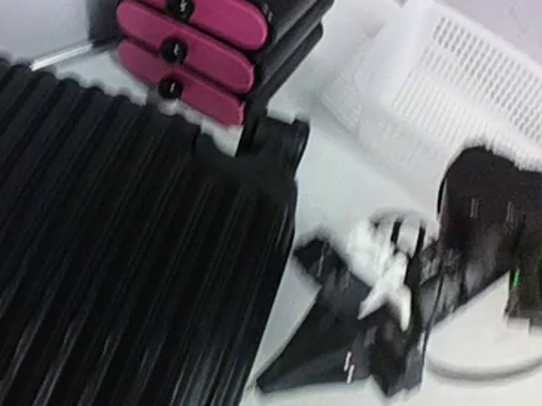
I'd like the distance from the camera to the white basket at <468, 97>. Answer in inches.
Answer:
27.7 inches or so.
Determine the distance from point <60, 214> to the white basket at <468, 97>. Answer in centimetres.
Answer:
Approximately 62.2 centimetres.
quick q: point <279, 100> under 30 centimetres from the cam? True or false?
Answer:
False
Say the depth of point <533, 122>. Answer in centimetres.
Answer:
67.9 centimetres, roughly.
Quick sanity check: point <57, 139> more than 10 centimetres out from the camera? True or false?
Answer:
True
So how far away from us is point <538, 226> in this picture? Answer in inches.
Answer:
Depth: 10.9 inches.
